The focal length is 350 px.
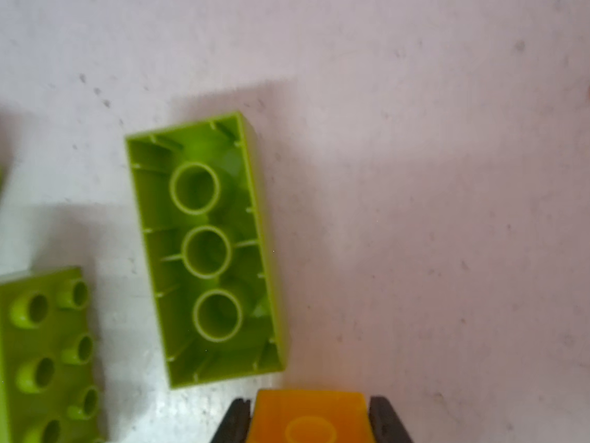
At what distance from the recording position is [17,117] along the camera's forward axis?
0.116 metres

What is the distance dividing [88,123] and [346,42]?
0.086 metres

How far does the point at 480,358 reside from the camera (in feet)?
0.359

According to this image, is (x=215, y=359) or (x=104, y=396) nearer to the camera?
(x=215, y=359)

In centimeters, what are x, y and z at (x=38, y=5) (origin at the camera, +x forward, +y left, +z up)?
(11.4, 8.2, 6.5)

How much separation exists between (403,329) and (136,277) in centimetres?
8.8

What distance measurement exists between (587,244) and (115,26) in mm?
161

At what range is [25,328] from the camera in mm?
94

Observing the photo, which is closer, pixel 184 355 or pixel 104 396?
pixel 184 355

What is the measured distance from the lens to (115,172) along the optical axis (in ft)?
0.376

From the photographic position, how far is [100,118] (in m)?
0.114

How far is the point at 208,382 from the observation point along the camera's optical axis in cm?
9.3

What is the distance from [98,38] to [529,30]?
134mm

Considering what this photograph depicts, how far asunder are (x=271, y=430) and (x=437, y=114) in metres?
0.094

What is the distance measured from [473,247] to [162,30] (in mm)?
117

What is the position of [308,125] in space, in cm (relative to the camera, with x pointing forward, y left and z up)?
(11.0, -0.4, 2.8)

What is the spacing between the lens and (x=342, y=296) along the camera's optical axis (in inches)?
4.39

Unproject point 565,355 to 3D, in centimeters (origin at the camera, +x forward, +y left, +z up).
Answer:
(10.7, -8.4, -3.9)

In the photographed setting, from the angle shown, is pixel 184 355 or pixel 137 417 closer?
pixel 184 355

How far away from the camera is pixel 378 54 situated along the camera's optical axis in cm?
10.7

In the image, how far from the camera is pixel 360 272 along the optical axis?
11.1 centimetres
